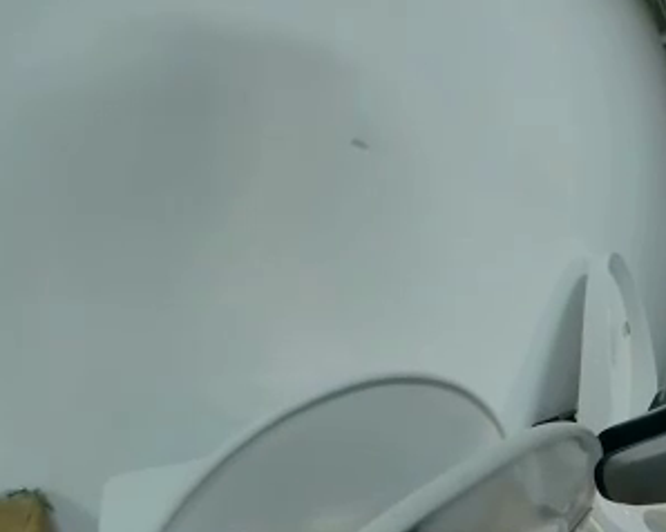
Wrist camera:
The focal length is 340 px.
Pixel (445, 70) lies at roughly 519 millimeters from the camera.
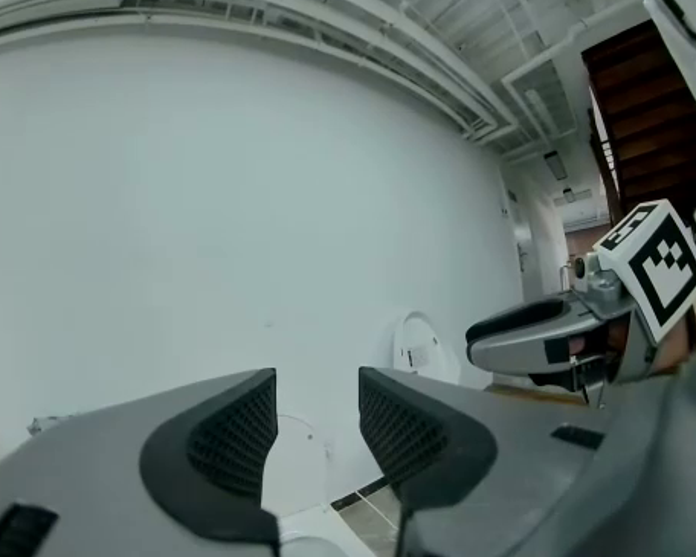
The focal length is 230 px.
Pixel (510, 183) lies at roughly 2675 millimeters from the camera.
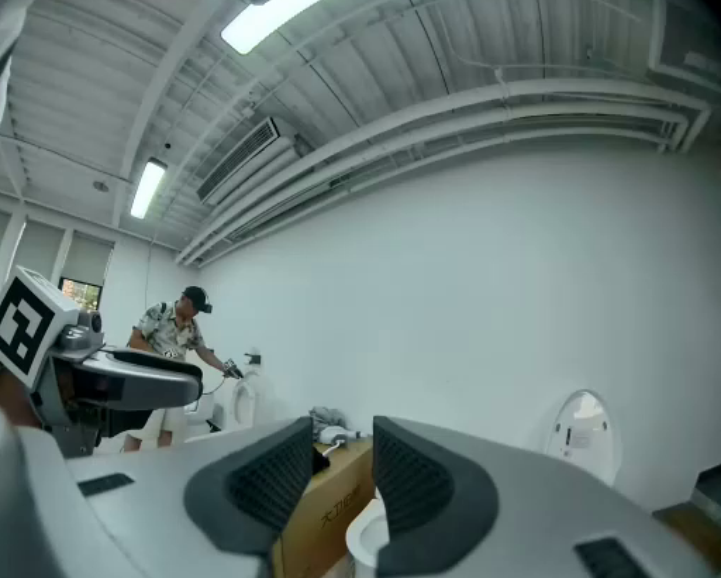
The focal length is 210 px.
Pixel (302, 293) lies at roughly 1828 millimeters from the camera.
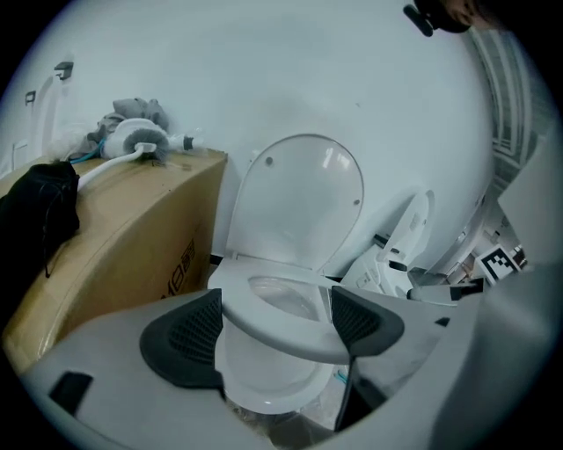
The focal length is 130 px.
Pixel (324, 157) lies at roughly 290 millimeters from the camera.
